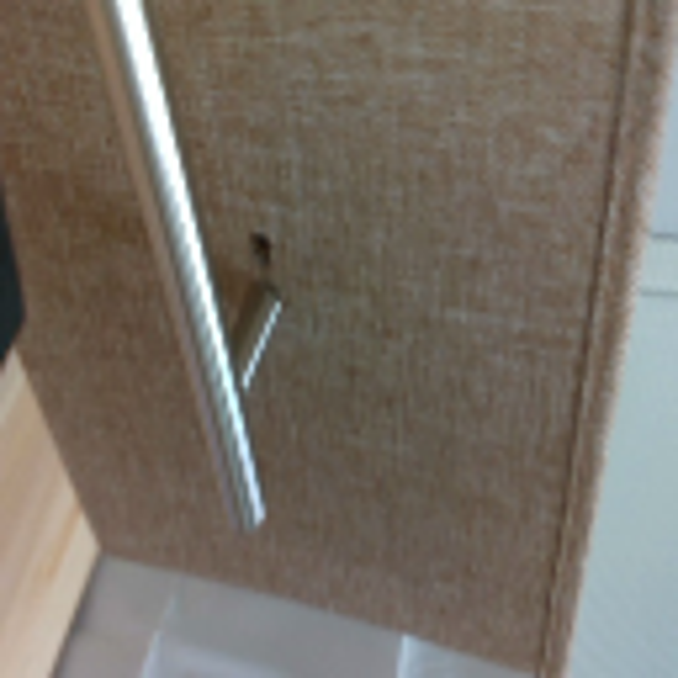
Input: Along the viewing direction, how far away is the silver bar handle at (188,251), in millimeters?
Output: 145
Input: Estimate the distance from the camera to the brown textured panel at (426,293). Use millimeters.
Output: 171
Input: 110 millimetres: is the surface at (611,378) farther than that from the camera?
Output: Yes
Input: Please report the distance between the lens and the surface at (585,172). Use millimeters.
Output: 141
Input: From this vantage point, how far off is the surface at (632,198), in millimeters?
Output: 141
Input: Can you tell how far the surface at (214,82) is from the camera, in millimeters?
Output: 156
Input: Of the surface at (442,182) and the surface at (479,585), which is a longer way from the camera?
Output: surface at (479,585)
